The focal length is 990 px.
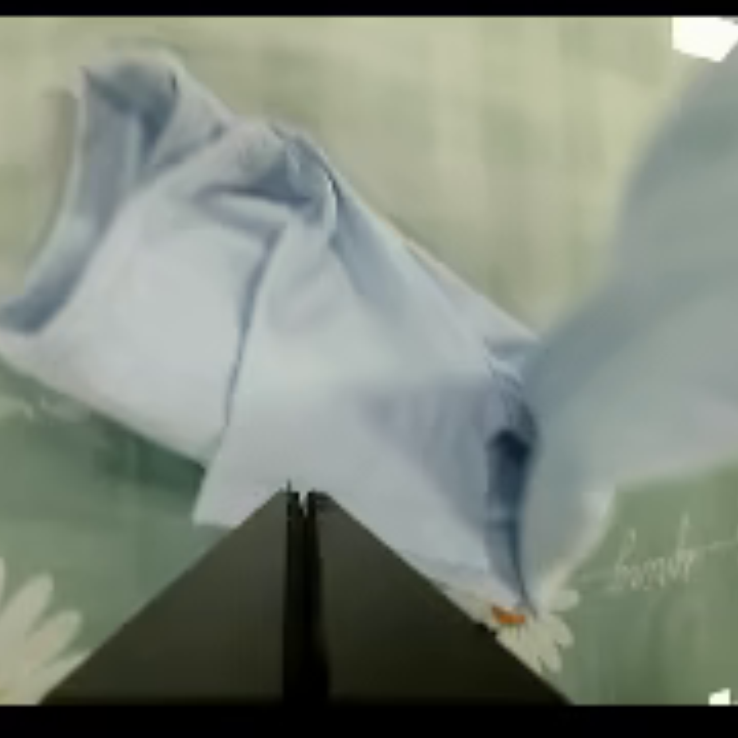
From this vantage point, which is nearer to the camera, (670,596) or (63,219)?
(63,219)

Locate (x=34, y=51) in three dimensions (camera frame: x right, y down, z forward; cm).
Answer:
(-13.3, -12.7, 38.8)

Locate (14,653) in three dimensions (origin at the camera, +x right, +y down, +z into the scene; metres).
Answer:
(-0.130, 0.105, 0.355)

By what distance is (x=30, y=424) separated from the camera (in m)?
0.370

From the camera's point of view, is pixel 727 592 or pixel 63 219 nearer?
pixel 63 219

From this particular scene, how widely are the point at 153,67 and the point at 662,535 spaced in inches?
16.98

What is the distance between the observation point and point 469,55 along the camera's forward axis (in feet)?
1.832

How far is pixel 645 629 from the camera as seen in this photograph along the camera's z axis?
0.625 m

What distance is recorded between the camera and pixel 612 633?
1.974ft

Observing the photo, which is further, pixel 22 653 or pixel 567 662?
pixel 567 662

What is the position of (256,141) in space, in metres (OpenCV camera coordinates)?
(-0.052, -0.105, 0.453)

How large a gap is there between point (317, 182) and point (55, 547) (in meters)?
0.210

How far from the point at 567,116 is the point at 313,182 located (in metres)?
0.215

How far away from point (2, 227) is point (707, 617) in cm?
52.6

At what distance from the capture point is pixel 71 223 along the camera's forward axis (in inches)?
15.36

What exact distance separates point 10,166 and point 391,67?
8.75 inches

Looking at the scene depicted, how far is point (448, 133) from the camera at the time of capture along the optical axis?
54.2cm

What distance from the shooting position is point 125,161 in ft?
1.344

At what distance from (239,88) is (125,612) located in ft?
0.786

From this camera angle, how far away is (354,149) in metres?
0.497

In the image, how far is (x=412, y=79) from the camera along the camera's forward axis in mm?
527
